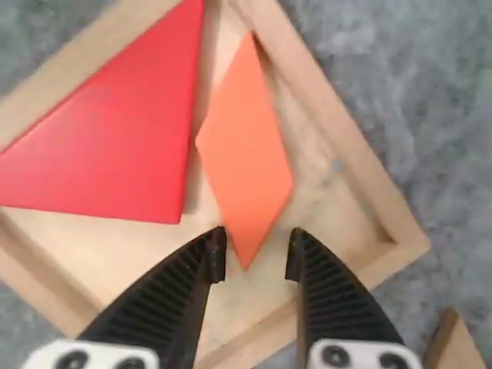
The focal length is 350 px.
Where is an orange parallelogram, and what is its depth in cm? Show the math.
Position in the image: (244, 169)
Edges: (202, 164), (282, 140)
Size in pixels = √((282 − 202)² + (164 − 140)²) = 84 px
True size ≈ 2.7 cm
Distance from the camera = focal length × true size / size in pixels = 350 × 2.7 / 84 = 11.3 cm
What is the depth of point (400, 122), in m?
0.119
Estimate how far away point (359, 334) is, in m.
0.080
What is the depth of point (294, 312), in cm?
13.2
